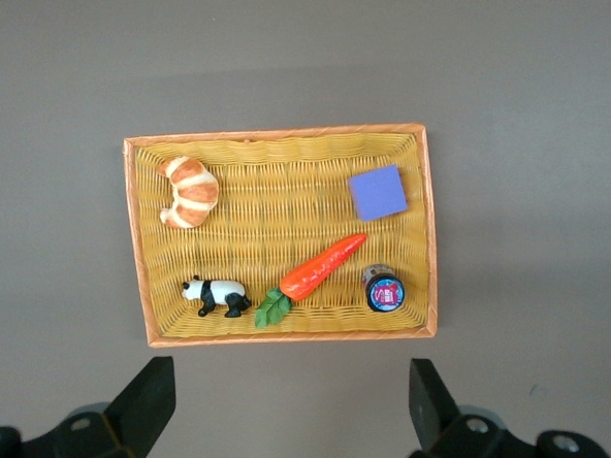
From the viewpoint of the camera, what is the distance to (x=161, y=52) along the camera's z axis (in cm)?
57.5

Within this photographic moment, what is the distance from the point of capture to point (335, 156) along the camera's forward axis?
0.566 meters

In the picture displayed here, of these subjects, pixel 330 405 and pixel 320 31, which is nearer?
pixel 320 31

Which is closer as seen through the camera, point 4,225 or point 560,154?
point 560,154

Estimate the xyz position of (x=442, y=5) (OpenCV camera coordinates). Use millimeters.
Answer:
(192, -313, 552)

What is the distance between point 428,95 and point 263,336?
1.343ft

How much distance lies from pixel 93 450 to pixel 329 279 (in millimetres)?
501

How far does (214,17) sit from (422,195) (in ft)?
1.259

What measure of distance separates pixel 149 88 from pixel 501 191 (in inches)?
20.89

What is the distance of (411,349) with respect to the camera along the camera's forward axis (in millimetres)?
601

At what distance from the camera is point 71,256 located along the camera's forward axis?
1.995 feet

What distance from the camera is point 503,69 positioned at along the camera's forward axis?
0.556 metres

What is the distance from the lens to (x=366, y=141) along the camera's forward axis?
534mm

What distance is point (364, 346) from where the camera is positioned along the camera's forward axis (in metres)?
0.603

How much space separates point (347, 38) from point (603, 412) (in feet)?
2.238

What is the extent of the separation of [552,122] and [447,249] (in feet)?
0.770

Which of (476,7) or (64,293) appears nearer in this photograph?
(476,7)

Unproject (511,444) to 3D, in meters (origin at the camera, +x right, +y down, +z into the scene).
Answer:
(0.053, 0.056, 0.101)

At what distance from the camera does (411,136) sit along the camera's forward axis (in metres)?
0.517

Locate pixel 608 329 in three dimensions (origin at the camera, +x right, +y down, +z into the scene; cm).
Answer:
(45.8, 15.2, 58.5)

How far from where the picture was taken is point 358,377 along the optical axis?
60.8 cm
